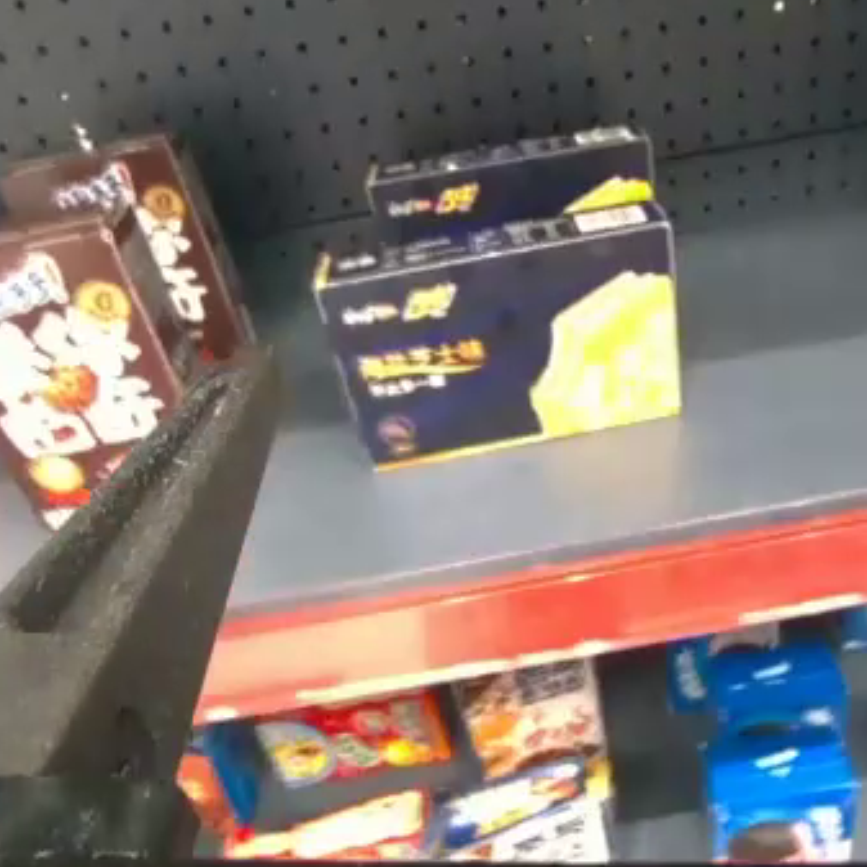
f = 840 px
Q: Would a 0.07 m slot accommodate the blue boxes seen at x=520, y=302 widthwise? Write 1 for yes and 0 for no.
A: 0
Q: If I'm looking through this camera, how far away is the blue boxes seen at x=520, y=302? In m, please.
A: 0.364 m
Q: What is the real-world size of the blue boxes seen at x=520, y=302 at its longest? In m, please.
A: 0.153 m
